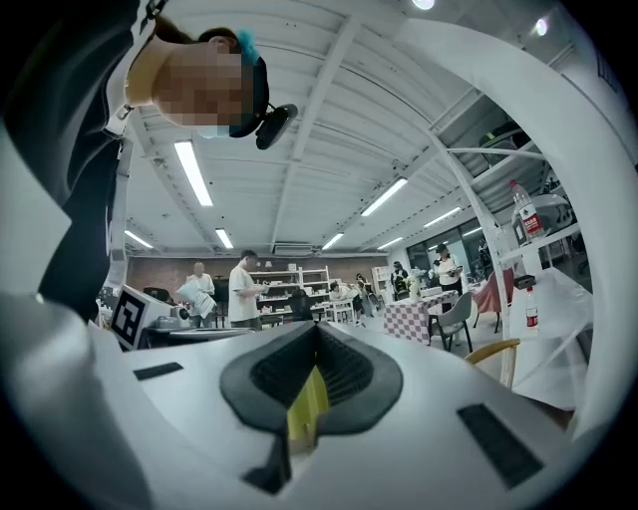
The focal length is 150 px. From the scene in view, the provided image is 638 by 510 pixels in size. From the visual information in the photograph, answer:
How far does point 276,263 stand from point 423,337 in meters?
4.667

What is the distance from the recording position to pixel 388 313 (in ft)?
5.963

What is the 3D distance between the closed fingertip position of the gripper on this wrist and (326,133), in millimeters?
2238

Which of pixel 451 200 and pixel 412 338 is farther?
pixel 451 200

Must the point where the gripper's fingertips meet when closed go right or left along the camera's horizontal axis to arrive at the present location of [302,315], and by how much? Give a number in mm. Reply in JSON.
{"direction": "left", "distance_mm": 342}

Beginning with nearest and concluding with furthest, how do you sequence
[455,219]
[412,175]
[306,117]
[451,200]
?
[306,117] < [412,175] < [451,200] < [455,219]

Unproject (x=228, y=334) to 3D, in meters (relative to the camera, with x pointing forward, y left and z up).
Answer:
(0.146, 0.103, -0.098)

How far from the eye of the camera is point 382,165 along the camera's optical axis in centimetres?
228.1

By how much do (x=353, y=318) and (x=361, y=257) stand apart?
269.9 centimetres

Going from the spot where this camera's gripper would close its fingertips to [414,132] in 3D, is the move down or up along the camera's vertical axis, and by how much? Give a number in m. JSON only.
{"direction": "up", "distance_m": 1.753}

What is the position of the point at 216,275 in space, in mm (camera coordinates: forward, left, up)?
(4514, 3437, -873)

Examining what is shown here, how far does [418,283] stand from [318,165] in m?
2.194

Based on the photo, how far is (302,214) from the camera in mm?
3630

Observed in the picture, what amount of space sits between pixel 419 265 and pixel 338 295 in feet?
10.675

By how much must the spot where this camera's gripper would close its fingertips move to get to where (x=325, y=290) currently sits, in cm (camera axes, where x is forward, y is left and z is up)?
(518.2, -27.4, -140.8)

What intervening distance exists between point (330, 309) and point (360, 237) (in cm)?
282.4

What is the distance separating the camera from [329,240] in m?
4.924

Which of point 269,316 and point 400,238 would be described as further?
point 400,238

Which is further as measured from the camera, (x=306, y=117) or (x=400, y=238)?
(x=400, y=238)

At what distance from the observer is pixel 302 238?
5.111 metres

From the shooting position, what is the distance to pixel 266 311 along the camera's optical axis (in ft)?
14.609

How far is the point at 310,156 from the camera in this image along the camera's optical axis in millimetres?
2039

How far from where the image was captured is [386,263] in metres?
5.984

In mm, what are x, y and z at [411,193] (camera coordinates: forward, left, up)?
(3102, -2200, 1327)

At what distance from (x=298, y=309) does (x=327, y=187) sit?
105.85 inches

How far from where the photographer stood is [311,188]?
2.768m

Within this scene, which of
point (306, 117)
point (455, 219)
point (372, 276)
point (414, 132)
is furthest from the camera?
point (372, 276)
